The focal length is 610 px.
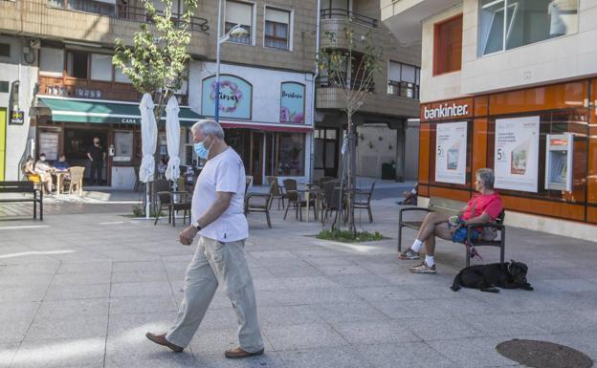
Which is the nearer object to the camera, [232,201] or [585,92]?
[232,201]

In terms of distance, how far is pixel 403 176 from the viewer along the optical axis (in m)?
34.5

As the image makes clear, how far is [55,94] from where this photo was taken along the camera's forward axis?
71.8 ft

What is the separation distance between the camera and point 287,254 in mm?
8648

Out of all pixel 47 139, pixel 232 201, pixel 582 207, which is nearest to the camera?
pixel 232 201

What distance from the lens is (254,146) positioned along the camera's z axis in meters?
28.3

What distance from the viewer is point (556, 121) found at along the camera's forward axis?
12102mm

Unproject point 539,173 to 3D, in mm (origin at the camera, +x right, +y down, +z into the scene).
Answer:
(4961, -217, 12602)

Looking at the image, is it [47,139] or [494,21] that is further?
[47,139]

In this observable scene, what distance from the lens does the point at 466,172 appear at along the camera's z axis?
15.4m

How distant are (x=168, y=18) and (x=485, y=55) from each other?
7387 millimetres

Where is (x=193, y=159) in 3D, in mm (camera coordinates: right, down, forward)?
(-4443, -1055, 25922)

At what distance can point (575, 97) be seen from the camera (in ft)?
38.2

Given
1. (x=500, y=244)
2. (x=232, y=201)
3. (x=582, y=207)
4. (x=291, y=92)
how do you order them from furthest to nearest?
(x=291, y=92)
(x=582, y=207)
(x=500, y=244)
(x=232, y=201)

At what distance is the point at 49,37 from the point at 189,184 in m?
7.18

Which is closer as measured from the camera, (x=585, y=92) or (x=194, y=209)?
(x=194, y=209)

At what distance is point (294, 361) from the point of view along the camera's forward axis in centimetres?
436

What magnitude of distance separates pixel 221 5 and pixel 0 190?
16.0m

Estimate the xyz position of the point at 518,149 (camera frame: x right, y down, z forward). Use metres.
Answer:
(4.74, -0.74, 13.20)

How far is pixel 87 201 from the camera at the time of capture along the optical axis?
59.7 ft

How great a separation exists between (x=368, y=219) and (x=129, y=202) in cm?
780

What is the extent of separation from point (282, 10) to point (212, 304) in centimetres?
2430

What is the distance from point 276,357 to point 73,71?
2093 cm
